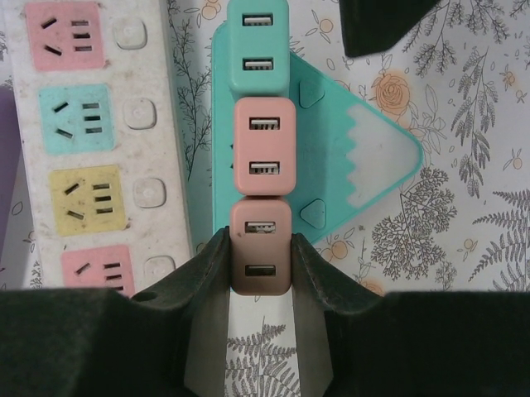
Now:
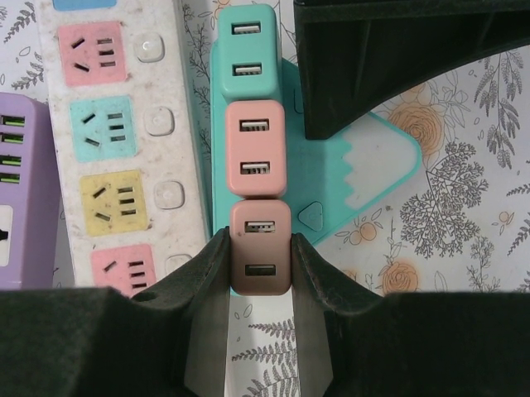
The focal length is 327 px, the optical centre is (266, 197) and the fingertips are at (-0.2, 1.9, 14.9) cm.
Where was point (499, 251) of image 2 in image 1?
[461, 277]
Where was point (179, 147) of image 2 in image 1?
[161, 142]
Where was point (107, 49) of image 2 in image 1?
[82, 32]
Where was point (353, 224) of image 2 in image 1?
[325, 241]
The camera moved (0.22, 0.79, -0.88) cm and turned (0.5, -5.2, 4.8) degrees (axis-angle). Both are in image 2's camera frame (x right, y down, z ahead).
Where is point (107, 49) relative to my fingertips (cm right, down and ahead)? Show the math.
In image 1: (82, 32)
Lens distortion: small
Corrected for the turn = (82, 32) rotated by (-0.5, 5.2, -4.8) degrees = (108, 57)
Parallax in y = 57 - 49 = 8 px, too small to triangulate
Estimated depth ≈ 18.0 cm
Right of the camera ≈ -8.9 cm
Down from the camera ≈ -8.3 cm
From the fingertips = (right, down, depth) - fingertips = (-8.9, -8.3, 18.0) - (-0.2, 1.9, 14.9) = (-8.7, -10.2, 3.1) cm
Between the fingers? no
